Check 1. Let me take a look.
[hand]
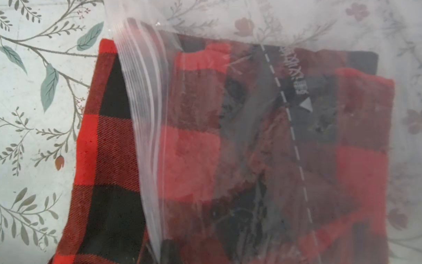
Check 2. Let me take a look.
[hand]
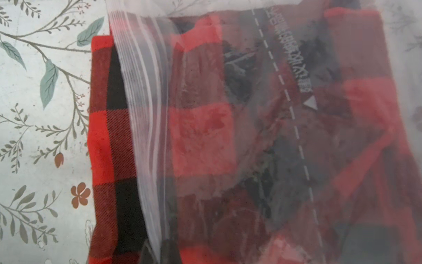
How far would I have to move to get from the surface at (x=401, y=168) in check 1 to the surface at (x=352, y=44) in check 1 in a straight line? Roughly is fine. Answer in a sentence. It comes to 8 cm.
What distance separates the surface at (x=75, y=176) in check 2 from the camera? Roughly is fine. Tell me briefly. 16 cm or so.
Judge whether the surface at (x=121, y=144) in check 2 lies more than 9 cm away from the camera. Yep
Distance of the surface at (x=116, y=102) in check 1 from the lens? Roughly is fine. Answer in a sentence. I'd say 14 cm.
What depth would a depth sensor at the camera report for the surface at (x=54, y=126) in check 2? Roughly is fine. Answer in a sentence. It's roughly 17 cm from the lens.
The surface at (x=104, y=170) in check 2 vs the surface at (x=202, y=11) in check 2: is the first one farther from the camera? Nope
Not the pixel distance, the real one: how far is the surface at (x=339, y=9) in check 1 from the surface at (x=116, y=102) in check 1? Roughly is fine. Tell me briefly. approx 18 cm
